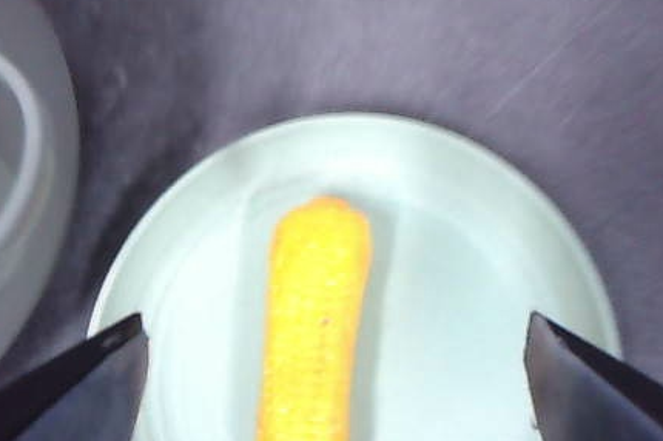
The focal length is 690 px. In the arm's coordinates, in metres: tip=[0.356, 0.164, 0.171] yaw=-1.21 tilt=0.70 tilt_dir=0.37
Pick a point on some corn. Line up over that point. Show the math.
Corn: pixel (319, 253)
Spot straight below the gripper: (336, 376)
Error right in the picture ~ -0.007 m
Error up in the picture ~ 0.044 m
Picture right, in the arm's axes = (cos(yaw), sin(yaw)) = (cos(-1.21), sin(-1.21)) = (0.353, -0.936)
Picture up, in the arm's axes = (-sin(yaw), cos(yaw)) = (0.936, 0.353)
Move = error right * picture right + error up * picture up = -0.007 * (0.353, -0.936) + 0.044 * (0.936, 0.353) = (0.039, 0.022) m
Goal = tip + move = (0.356, 0.164) + (0.039, 0.022) = (0.395, 0.186) m
Distance to move = sqrt(0.039**2 + 0.022**2) = 0.045 m
Lined up before moving (within 0.02 m)? 0.045 >= 0.02, so no
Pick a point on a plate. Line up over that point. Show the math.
Plate: pixel (474, 249)
Spot straight below the gripper: (336, 376)
Error right in the picture ~ 0.057 m
Error up in the picture ~ 0.054 m
Picture right, in the arm's axes = (cos(yaw), sin(yaw)) = (cos(-1.21), sin(-1.21)) = (0.353, -0.936)
Picture up, in the arm's axes = (-sin(yaw), cos(yaw)) = (0.936, 0.353)
Move = error right * picture right + error up * picture up = 0.057 * (0.353, -0.936) + 0.054 * (0.936, 0.353) = (0.071, -0.034) m
Goal = tip + move = (0.356, 0.164) + (0.071, -0.034) = (0.427, 0.130) m
Distance to move = sqrt(0.071**2 + (-0.034)**2) = 0.079 m
Lined up before moving (within 0.02 m)? 0.079 >= 0.02, so no
